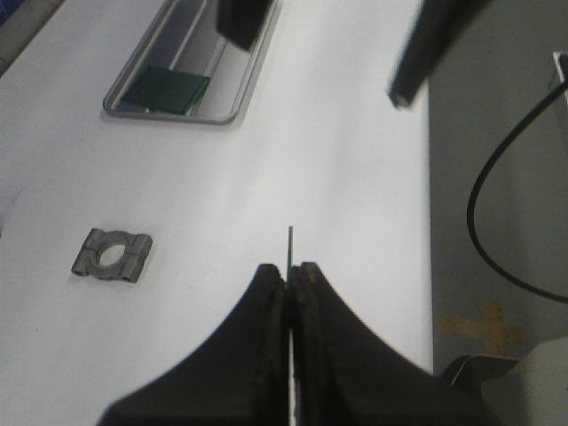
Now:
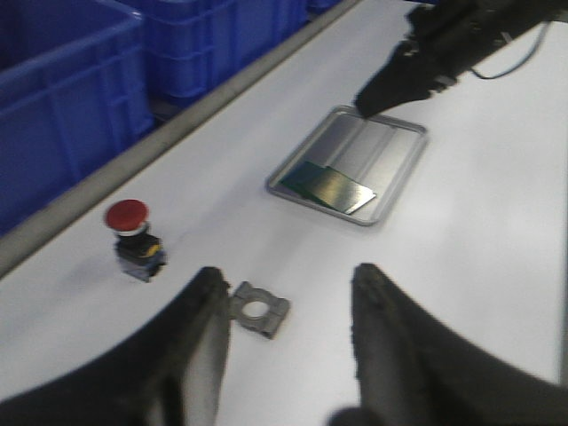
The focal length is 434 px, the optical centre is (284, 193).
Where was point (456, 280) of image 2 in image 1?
[325, 155]
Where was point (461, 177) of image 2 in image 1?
[321, 38]
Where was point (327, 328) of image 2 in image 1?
[196, 250]
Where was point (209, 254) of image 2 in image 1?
[51, 210]
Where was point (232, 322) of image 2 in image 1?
[87, 279]
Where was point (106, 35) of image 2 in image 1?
out of view
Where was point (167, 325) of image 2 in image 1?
on the gripper
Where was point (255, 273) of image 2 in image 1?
[107, 215]
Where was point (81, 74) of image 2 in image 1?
out of view
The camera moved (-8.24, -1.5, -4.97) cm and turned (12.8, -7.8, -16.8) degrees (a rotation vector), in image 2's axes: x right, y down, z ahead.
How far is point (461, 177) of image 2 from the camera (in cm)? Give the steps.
In image 1: (321, 38)
Lens distortion: small
Corrected for the turn = (321, 38) rotated by (-12.8, 7.8, 16.8) degrees = (406, 162)
Shift in x = 406 − 461 = -55 px
Pixels from centre = 406 − 284 = 122 px
Depth = (focal length × move right − pixels from centre × move ahead) / shift = (434 × (-8.24) − 122 × (-4.97)) / (-55) = (-3576.16 − (-606.34)) / (-55) = -2969.82 / (-55) = 54.0 cm
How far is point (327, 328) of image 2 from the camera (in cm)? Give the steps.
In image 1: (196, 250)
Lens distortion: small
Corrected for the turn = (196, 250) rotated by (-12.8, 7.8, 16.8) degrees = (225, 329)
Shift in x = 225 − 327 = -102 px
Pixels from centre = 225 − 284 = -59 px
Depth = (focal length × move right − pixels from centre × move ahead) / shift = (434 × (-8.24) − (-59) × (-4.97)) / (-102) = (-3576.16 − 293.23) / (-102) = -3869.39 / (-102) = 37.9 cm
